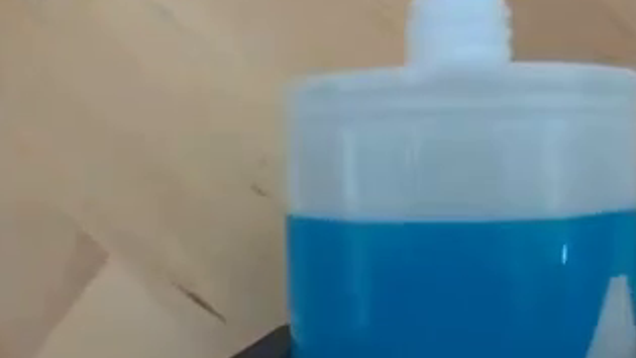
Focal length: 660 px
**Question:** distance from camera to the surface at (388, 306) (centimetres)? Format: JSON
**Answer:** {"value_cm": 7.0}

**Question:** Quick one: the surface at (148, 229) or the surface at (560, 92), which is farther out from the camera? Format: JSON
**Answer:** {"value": "surface at (148, 229)"}

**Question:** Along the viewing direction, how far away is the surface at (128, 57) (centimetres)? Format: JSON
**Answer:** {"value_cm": 12.8}

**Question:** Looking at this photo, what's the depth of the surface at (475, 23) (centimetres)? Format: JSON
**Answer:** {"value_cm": 7.7}

